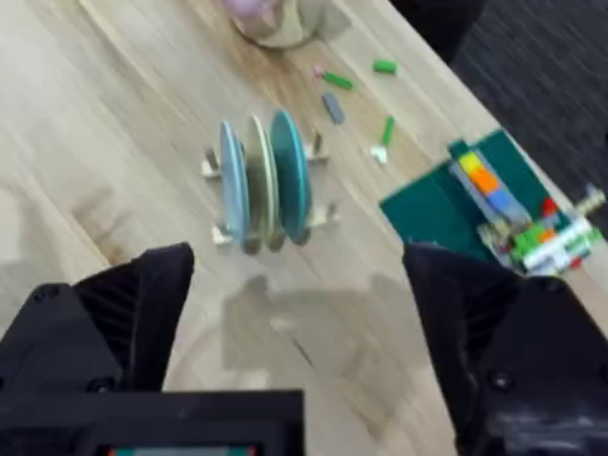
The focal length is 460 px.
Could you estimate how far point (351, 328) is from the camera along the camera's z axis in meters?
0.45

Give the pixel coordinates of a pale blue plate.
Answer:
(229, 179)

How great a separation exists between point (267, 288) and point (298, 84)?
217mm

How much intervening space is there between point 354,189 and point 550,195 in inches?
8.06

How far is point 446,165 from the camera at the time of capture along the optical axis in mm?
485

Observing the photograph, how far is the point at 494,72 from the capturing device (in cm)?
147.0

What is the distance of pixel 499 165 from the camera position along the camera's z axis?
0.49 m

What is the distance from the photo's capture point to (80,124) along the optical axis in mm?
466

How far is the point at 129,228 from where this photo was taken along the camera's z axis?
1.484 ft

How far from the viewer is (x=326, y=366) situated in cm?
44.5

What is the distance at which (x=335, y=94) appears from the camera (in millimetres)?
492

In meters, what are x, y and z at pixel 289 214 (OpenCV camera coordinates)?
(-0.012, -0.011, 0.371)

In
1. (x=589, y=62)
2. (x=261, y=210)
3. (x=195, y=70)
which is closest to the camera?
(x=261, y=210)

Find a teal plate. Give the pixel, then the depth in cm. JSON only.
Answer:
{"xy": [290, 171], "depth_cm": 37.1}

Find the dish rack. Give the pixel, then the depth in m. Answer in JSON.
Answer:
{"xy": [217, 234], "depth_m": 0.453}

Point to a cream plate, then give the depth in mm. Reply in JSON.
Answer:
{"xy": [259, 171], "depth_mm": 363}

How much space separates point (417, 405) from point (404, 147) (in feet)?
0.85

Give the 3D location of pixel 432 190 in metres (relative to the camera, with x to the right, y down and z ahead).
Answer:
(0.132, -0.039, 0.479)

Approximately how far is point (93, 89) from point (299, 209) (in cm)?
27.7

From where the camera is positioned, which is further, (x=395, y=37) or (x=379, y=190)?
(x=395, y=37)
